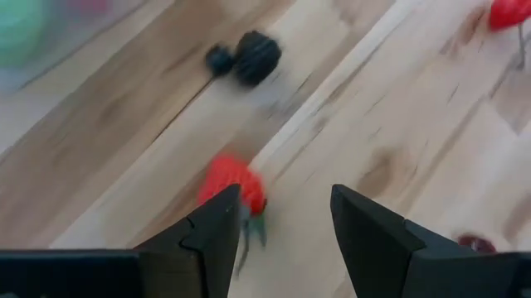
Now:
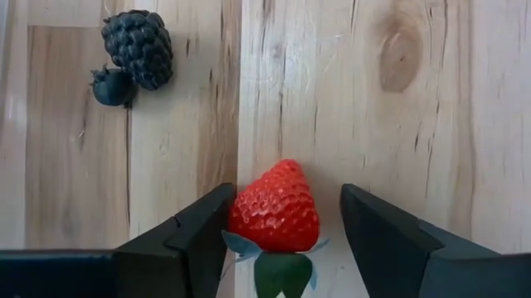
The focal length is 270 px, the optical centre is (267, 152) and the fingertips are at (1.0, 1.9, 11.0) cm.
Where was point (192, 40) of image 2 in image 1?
[281, 75]
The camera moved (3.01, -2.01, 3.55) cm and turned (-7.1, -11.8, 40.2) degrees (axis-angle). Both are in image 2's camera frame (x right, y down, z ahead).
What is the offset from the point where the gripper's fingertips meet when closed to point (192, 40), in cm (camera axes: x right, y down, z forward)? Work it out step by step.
Same point in image 1: (281, 75)
Lens distortion: small
With the camera's turn undone = (281, 75) rotated by (7.1, 11.8, -40.2) degrees = (267, 29)
Shift in x = 267 - 192 = 75 px
Pixels from centre = 267 - 267 = 0 px
Depth = (focal length * move right - pixels from centre * move ahead) / shift = (270 * 3.01 - 0 * 3.55) / 75 = (812.7 - 0) / 75 = 812.7 / 75 = 10.8 cm
Right of the camera = (x - centre x) * depth / focal length = (192 - 267) * 10.8 / 270 = -3.0 cm
Down from the camera = (y - centre y) * depth / focal length = (40 - 152) * 10.8 / 270 = -4.5 cm
Offset = (right, down, depth) - fingertips = (-3.0, -4.5, 10.8) - (1.0, 1.9, 11.0) = (-4.0, -6.4, -0.2) cm
If I closed now, would that point be between the fingertips? no
